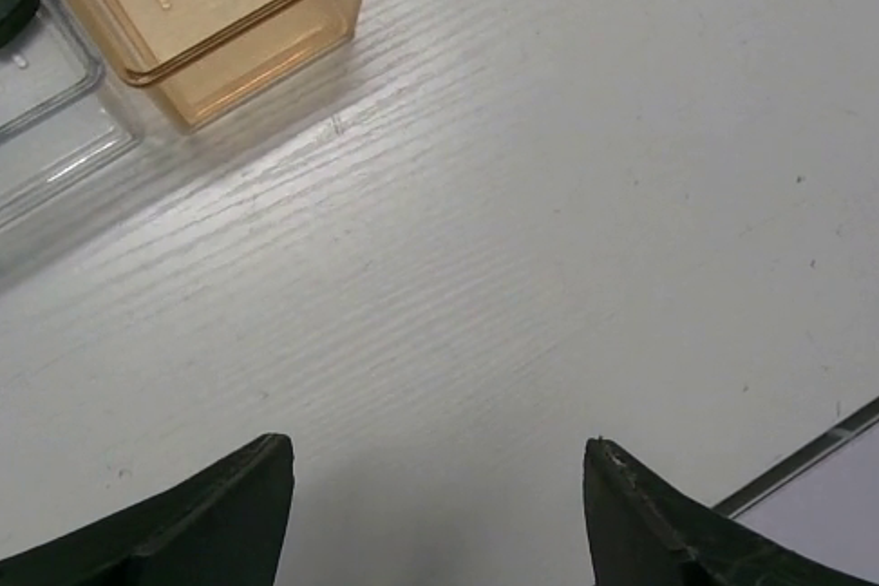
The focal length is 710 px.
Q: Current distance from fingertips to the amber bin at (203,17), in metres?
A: 0.183
